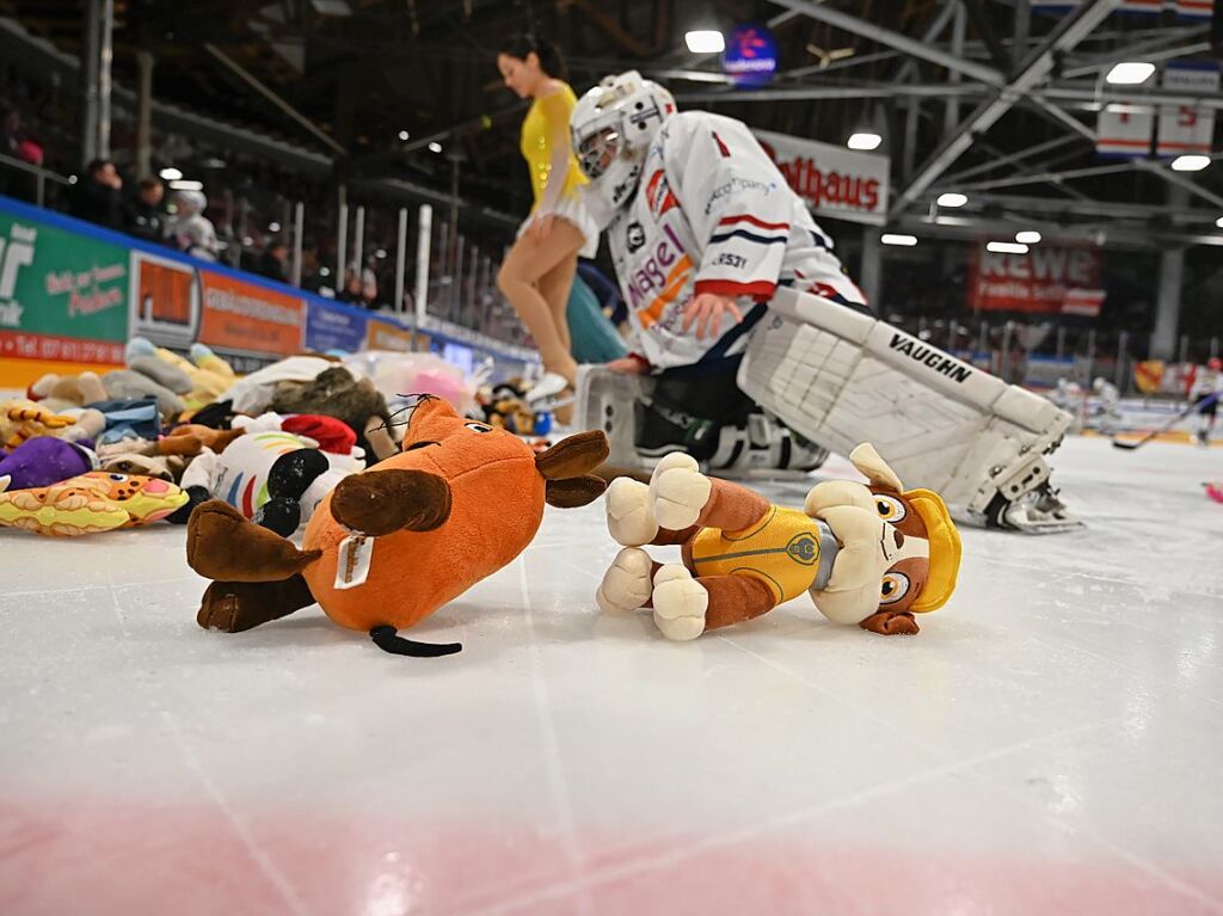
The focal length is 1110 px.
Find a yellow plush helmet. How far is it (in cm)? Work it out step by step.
Pixel: (936, 549)
Edges: (933, 492), (939, 607)
Apparent size = √((939 - 933)² + (607 - 492)²) = 115 px
Physical size ≈ 10.4 cm
Depth = focal length × physical size / apparent size = 1110 × 10.4 / 115 = 100.4 cm
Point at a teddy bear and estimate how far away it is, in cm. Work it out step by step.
Pixel: (397, 532)
Edges: (198, 613), (606, 455)
Apparent size = √((606 - 198)² + (613 - 455)²) = 438 px
Physical size ≈ 33.7 cm
Depth = focal length × physical size / apparent size = 1110 × 33.7 / 438 = 85.4 cm
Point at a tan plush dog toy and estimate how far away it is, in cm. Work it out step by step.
Pixel: (780, 549)
Edges: (612, 535), (959, 552)
Apparent size = √((959 - 612)² + (552 - 535)²) = 347 px
Physical size ≈ 30.1 cm
Depth = focal length × physical size / apparent size = 1110 × 30.1 / 347 = 96.3 cm
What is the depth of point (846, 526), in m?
0.97
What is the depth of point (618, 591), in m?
0.96
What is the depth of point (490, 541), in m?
0.90
